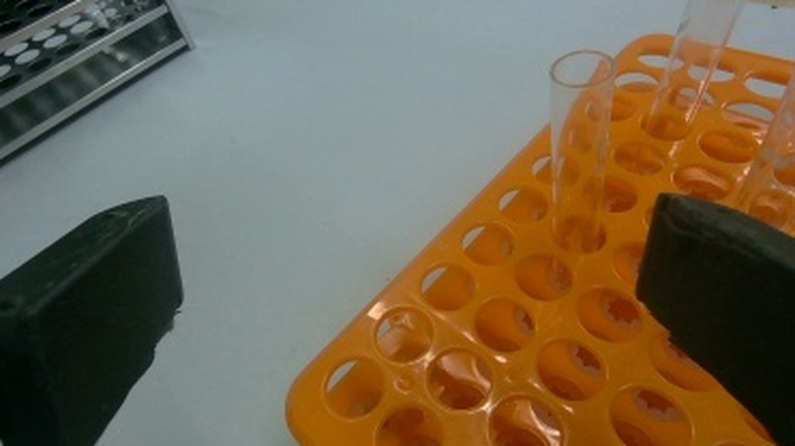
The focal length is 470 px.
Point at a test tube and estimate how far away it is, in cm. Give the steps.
Pixel: (710, 11)
Opposite edges: (678, 34), (722, 52)
Apparent span = √((722 - 678)² + (52 - 34)²) = 48 px
Real span ≈ 1.5 cm
Depth = focal length × real span / apparent span = 470 × 1.5 / 48 = 14.7 cm
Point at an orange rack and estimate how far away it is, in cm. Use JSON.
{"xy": [506, 367], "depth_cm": 13.6}
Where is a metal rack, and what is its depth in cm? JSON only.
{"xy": [46, 46], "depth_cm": 35.1}
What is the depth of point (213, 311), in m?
0.227
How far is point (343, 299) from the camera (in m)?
0.219
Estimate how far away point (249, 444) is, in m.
0.183
